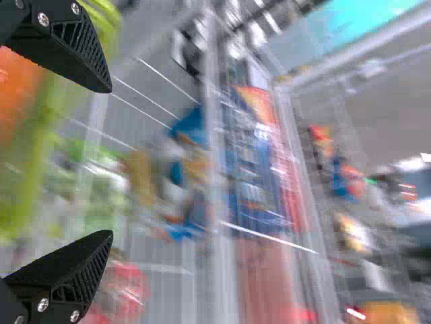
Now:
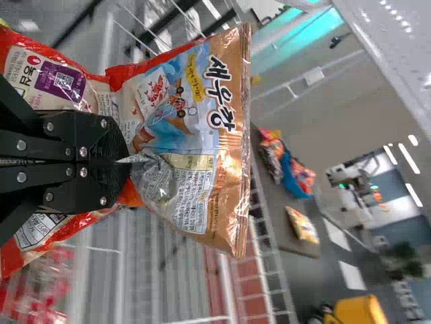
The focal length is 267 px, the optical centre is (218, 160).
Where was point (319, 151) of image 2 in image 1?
[368, 151]
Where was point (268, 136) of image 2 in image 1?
[319, 134]
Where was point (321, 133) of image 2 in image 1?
[374, 133]
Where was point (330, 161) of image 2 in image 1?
[377, 162]
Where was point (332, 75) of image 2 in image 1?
[397, 70]
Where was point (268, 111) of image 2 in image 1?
[317, 105]
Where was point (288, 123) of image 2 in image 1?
[339, 120]
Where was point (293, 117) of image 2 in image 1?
[345, 113]
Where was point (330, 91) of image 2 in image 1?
[393, 87]
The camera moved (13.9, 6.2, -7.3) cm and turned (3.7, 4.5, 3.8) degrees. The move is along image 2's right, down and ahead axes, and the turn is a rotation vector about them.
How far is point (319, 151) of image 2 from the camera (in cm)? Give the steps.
Same point in image 1: (368, 151)
Lens distortion: small
Corrected for the turn = (368, 151) rotated by (-3.7, -4.5, -3.8) degrees = (341, 159)
Parallax in x = 341 - 319 = 22 px
Pixels from centre = 341 - 218 = 123 px
Depth = (focal length × move right - pixels from centre × move ahead) / parallax = (267 × 13.9 - 123 × (-7.3)) / 22 = (3711.3 - (-897.9)) / 22 = 4609.2 / 22 = 209.5 cm
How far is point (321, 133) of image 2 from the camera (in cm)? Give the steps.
Same point in image 1: (374, 133)
Lens distortion: small
Corrected for the turn = (374, 133) rotated by (-3.7, -4.5, -3.8) degrees = (345, 142)
Parallax in x = 345 - 321 = 24 px
Pixels from centre = 345 - 218 = 127 px
Depth = (focal length × move right - pixels from centre × move ahead) / parallax = (267 × 13.9 - 127 × (-7.3)) / 24 = (3711.3 - (-927.1)) / 24 = 4638.4 / 24 = 193.3 cm
